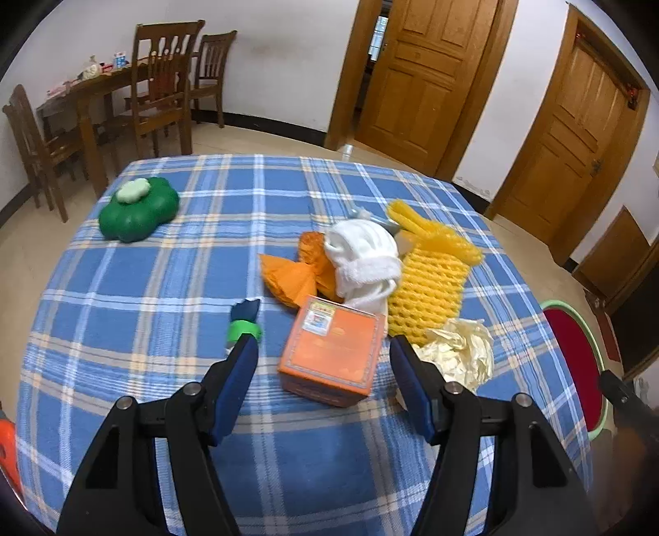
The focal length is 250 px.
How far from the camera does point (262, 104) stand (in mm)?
1703

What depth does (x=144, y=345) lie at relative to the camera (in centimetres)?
13.8

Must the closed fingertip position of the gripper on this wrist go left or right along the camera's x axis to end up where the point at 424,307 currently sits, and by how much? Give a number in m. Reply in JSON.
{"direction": "right", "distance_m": 0.068}

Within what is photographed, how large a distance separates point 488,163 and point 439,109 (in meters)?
0.552

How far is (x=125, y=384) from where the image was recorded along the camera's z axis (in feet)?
0.381

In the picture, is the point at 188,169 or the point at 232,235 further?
the point at 188,169

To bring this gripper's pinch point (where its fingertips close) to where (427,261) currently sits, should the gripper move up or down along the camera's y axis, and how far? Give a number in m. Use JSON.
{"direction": "up", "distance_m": 0.043}

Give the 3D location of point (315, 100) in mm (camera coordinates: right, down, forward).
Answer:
(-84, -1278, 1573)

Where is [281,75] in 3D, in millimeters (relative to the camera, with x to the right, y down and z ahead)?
(-346, -1500, 1480)

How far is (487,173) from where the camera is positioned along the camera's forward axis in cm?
144.6

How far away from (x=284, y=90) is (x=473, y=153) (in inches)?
57.80

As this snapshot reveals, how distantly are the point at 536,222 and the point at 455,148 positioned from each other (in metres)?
1.075

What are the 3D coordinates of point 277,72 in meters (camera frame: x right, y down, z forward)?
(-0.373, -1.528, 1.468)

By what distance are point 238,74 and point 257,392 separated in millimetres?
2317

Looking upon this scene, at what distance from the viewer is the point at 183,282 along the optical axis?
0.179m

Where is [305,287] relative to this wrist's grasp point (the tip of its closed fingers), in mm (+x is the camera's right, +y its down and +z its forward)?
(-14, -24, 48)

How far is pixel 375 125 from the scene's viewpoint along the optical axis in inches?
73.73

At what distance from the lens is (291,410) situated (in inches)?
5.35

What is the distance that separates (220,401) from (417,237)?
17.5 cm

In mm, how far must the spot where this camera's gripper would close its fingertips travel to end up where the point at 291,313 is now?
57

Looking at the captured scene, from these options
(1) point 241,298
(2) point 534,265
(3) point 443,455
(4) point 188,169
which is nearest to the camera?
(3) point 443,455

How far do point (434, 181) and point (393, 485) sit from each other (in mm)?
443

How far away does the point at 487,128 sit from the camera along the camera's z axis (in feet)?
4.043

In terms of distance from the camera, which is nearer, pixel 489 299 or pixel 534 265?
pixel 489 299

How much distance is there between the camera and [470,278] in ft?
0.805

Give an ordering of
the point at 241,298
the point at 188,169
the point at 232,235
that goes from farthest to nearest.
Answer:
the point at 188,169
the point at 232,235
the point at 241,298

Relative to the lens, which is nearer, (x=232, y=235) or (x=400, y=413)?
(x=400, y=413)
